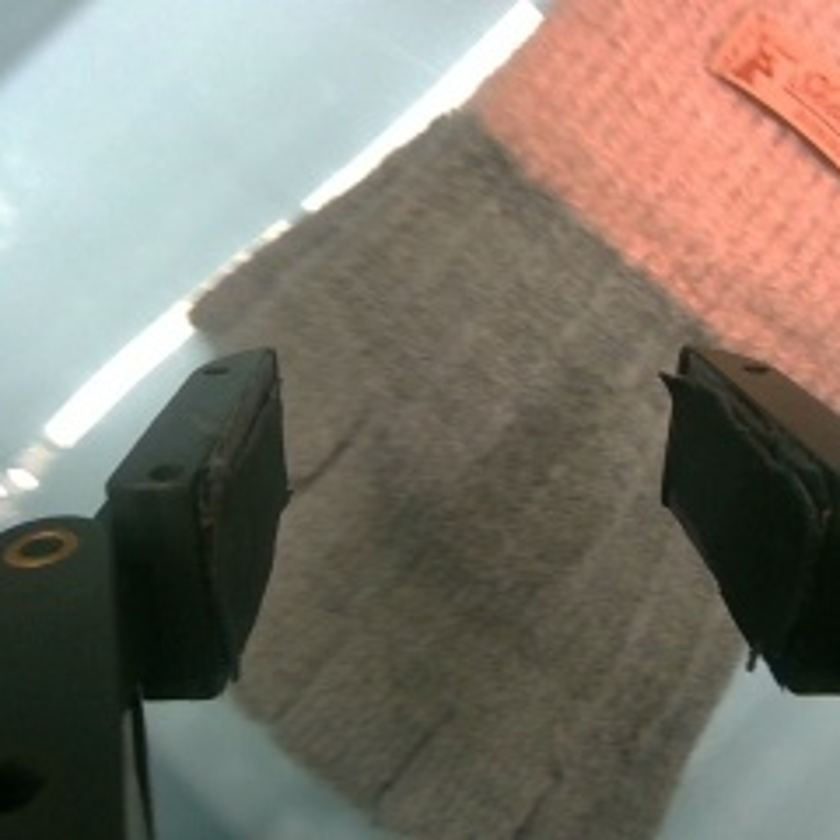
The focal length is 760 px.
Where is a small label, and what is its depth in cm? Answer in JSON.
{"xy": [764, 61], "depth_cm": 15.1}
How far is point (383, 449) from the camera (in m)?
0.15
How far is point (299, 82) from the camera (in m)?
0.16
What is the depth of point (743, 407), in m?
0.09
